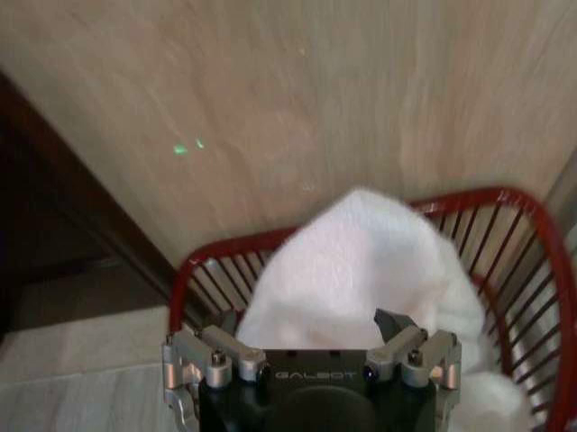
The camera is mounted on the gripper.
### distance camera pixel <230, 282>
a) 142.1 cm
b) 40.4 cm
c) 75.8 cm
b

